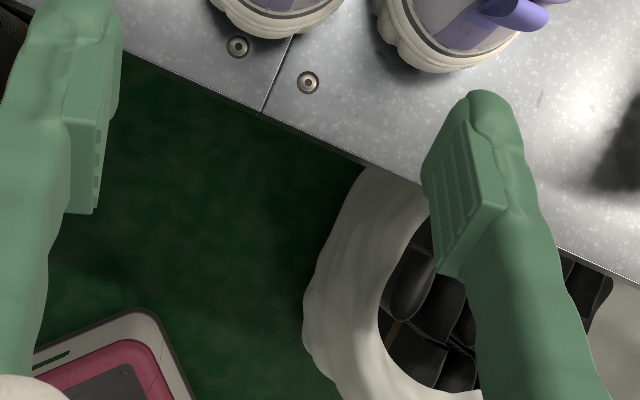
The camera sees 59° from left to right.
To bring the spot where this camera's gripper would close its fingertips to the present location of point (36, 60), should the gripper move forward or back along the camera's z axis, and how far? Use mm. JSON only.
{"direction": "back", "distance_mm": 33}

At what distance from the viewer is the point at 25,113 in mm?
91

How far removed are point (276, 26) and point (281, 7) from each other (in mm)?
13

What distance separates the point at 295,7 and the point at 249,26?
25mm

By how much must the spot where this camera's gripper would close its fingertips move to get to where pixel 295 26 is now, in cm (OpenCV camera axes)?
(-0.3, -5.1, 11.0)

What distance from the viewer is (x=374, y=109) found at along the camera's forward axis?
28.5 centimetres

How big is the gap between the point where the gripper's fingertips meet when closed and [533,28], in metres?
0.105

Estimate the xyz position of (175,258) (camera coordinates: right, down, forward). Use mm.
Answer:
(-270, 109, 1067)

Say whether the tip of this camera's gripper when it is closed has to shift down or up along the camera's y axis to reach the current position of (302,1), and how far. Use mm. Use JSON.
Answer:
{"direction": "up", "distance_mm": 56}

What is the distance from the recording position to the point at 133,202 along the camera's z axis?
1.039m

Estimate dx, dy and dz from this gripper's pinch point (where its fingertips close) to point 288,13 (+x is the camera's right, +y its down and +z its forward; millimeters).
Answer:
(-5, -53, 100)

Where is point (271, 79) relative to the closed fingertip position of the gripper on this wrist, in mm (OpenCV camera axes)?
(-16, -35, 139)

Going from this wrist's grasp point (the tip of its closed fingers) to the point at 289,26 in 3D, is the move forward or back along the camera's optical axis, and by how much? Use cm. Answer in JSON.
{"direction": "forward", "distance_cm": 10.8}

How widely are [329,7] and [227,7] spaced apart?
4.3 centimetres

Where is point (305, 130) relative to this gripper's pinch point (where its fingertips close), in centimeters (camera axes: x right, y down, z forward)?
(0.0, -1.1, 14.5)

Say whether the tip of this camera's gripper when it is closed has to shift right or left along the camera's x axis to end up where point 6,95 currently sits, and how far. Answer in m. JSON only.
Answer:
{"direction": "left", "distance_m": 0.044}

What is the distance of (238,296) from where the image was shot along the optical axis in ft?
3.610

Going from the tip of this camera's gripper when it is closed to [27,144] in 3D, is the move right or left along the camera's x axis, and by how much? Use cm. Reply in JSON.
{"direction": "left", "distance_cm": 3.6}

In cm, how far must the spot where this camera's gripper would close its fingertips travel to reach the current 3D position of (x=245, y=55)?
14.4

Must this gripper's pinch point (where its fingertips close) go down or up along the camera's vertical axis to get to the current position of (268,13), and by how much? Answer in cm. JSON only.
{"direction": "up", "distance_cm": 5.4}
